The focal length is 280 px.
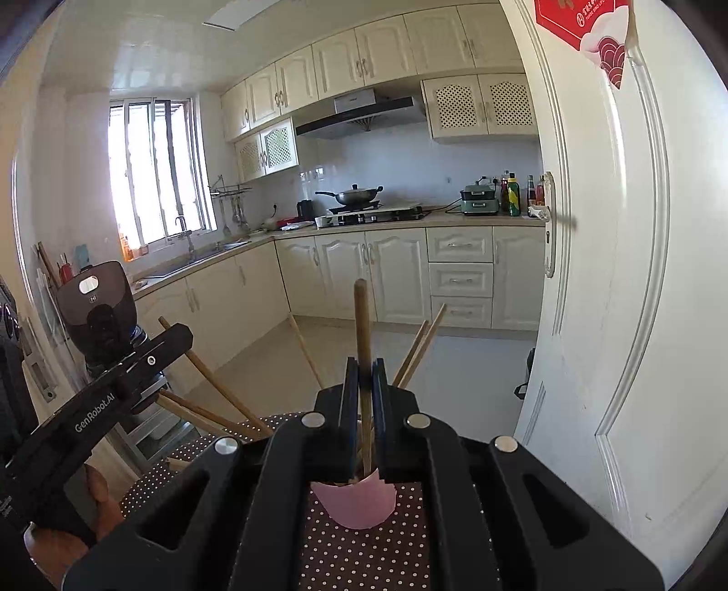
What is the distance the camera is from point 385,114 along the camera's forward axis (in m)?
1.531

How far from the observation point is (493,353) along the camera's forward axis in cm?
151.6

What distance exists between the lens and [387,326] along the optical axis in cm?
199.7

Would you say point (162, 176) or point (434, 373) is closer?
point (434, 373)

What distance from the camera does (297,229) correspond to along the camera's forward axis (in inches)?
82.66

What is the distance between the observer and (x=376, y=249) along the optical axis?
1780 millimetres

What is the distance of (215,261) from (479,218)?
1.623 meters

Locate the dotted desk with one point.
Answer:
(364,555)

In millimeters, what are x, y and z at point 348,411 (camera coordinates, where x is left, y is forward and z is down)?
(5, 87, 38)

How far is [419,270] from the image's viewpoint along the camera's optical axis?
1.715 metres

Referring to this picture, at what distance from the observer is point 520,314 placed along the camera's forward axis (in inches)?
60.45

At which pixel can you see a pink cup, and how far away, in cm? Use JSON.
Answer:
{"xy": [352, 503], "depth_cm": 19.1}

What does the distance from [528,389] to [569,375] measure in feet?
1.093

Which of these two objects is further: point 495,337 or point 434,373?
point 495,337

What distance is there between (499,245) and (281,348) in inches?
61.94

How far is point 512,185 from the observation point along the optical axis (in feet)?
4.671

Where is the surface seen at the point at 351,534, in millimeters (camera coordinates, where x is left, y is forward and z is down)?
(11, 213, 247)

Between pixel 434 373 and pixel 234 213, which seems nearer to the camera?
pixel 434 373

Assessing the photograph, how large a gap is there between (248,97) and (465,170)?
1907 millimetres
